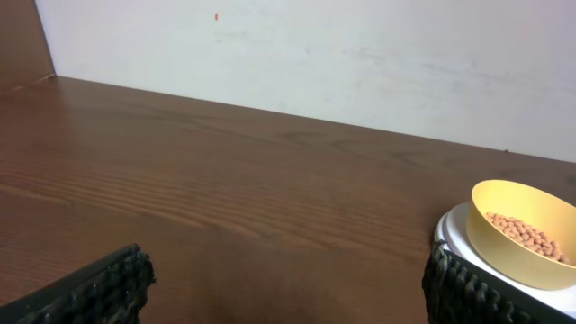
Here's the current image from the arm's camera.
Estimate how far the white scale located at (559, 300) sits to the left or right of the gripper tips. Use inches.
9.5 inches to the right
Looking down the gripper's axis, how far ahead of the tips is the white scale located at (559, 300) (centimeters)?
10.9 centimeters
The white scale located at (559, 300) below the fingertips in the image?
yes
